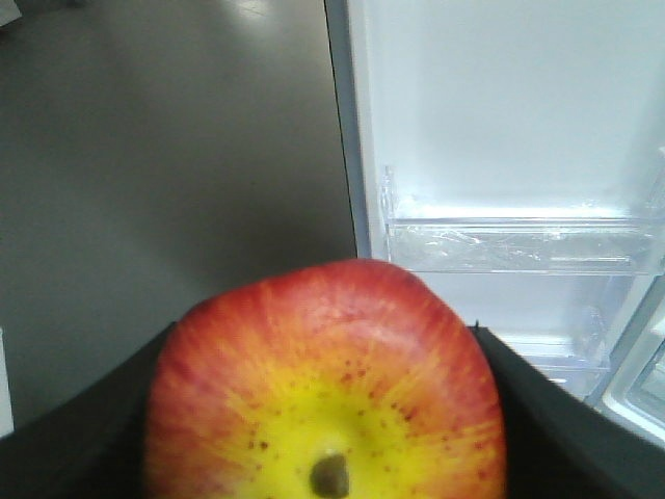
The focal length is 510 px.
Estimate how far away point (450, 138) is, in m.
0.499
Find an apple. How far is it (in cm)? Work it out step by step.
Position in the image: (328, 379)
Edges: (154, 378), (493, 378)
Apparent size = 493 − 154 = 339 px
Actual size ≈ 6.0 cm
Depth = focal length × actual size / apparent size = 510 × 6.0 / 339 = 9.0 cm
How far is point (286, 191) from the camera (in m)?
1.677
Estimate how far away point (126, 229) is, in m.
1.641
